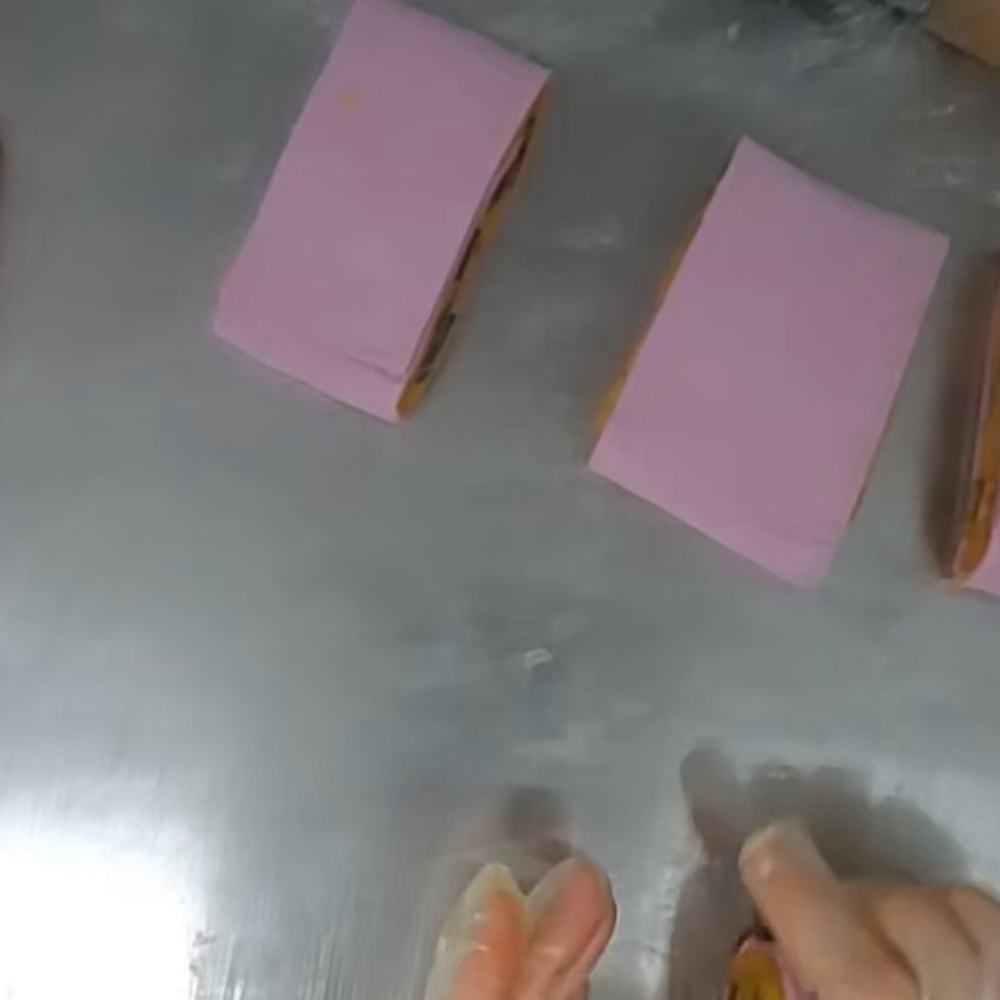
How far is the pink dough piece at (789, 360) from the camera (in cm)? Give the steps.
Edge pixels: (863, 202), (701, 532)
True span ≈ 10.1 cm
Span in pixels = √((863 - 701)² + (532 - 202)²) = 368 px
Focal length ≈ 1030 px
Distance from the camera = focal length × true span / span in pixels = 1030 × 10.1 / 368 = 28.3 cm
